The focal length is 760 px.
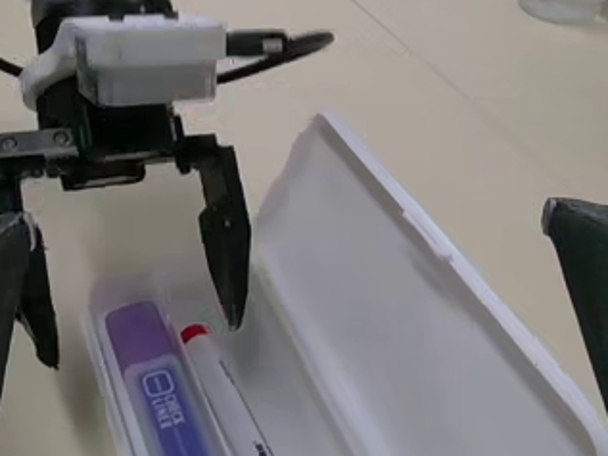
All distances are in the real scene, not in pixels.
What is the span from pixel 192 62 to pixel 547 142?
13.02 inches

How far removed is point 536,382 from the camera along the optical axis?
253mm

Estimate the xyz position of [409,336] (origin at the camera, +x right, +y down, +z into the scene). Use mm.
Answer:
(40, 41, 305)

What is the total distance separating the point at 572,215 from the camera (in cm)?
10.2

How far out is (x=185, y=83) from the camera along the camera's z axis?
9.98 inches

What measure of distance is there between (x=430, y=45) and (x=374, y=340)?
0.35 meters

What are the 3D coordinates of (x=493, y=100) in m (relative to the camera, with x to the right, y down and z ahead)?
(0.134, -0.091, 0.546)

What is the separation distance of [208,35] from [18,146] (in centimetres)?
9.2

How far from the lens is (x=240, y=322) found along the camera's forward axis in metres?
0.34

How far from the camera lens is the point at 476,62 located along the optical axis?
58.4cm

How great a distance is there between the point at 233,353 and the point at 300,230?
65 mm

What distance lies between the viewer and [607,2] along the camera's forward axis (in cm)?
66.6

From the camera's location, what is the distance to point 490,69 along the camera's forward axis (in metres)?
0.58

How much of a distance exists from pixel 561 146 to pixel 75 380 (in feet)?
1.12

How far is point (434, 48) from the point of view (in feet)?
1.96

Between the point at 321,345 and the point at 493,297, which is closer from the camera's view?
the point at 493,297

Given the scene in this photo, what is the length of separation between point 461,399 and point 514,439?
2.5 centimetres

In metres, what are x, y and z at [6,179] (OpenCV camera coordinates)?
(-0.116, -0.019, 0.286)

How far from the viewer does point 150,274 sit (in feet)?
1.28
